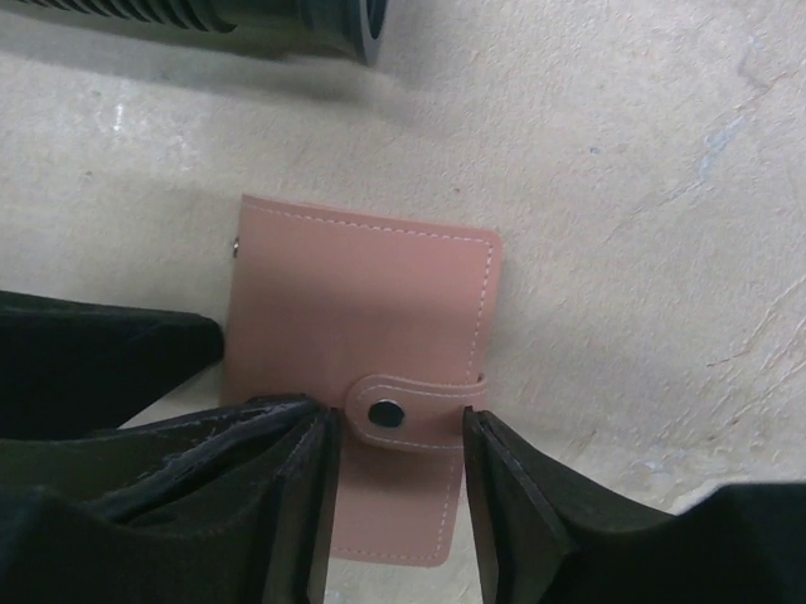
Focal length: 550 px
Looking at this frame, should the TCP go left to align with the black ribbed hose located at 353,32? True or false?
True.
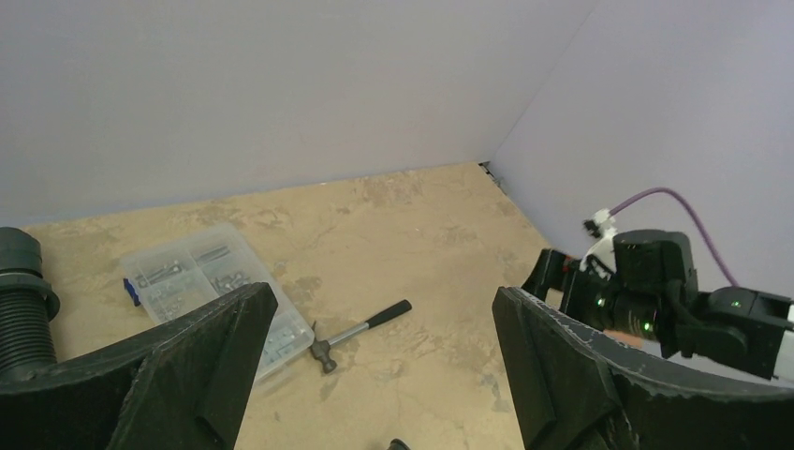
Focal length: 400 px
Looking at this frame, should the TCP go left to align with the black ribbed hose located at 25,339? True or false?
True.
